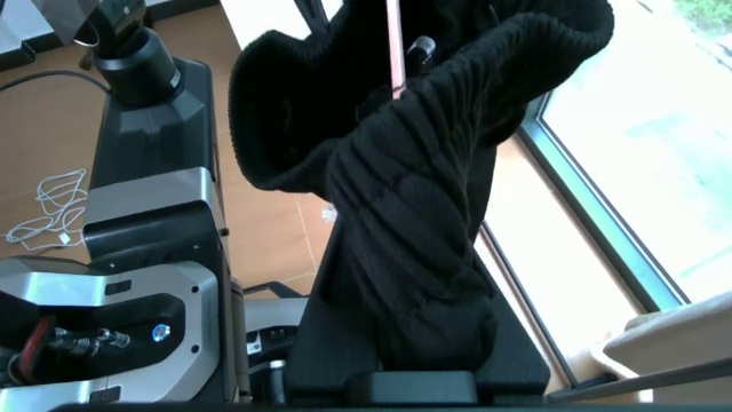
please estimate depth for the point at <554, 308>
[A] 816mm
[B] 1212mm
B
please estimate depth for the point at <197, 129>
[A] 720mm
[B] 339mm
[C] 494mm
C
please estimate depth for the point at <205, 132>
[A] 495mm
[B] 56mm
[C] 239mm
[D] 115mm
A
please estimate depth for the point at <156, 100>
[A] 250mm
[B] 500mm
B
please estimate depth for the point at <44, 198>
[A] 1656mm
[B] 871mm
A
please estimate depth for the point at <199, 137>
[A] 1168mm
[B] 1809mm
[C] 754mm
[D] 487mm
D
